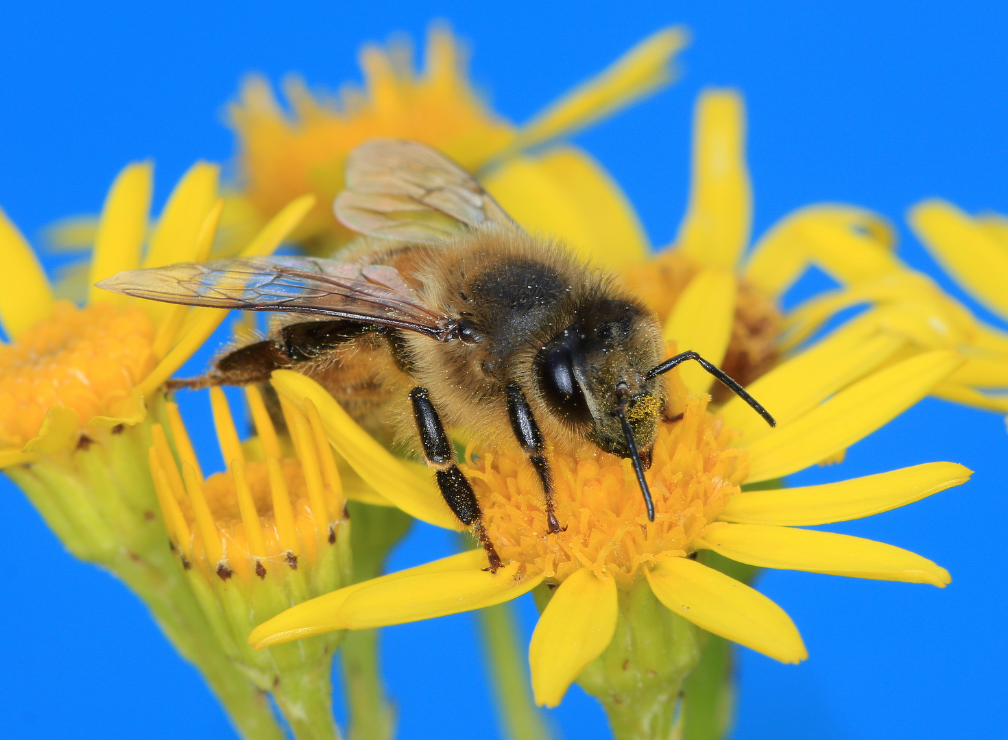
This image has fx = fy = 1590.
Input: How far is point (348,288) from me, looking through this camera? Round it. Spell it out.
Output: Four centimetres.
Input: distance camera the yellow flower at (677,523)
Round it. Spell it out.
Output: Four centimetres.
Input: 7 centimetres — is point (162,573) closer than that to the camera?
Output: Yes.
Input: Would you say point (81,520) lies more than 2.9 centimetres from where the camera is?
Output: Yes.
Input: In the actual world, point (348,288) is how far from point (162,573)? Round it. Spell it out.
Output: One centimetre.
